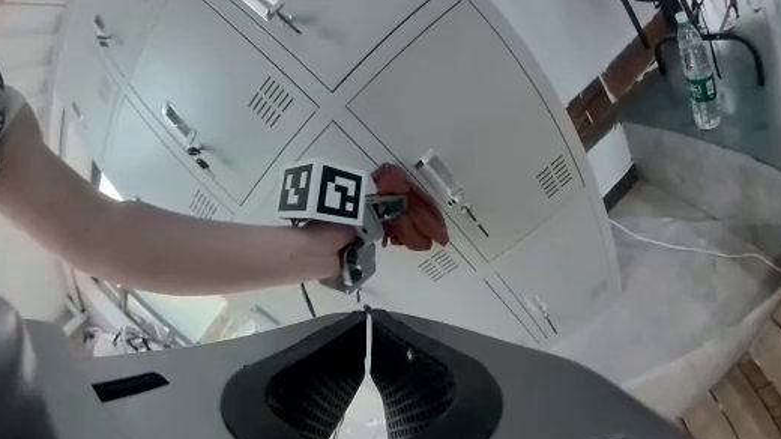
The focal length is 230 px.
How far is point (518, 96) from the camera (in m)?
0.288
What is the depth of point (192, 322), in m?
2.483
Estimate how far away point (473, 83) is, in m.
0.293
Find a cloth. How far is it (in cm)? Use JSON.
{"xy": [422, 227], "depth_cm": 34.7}
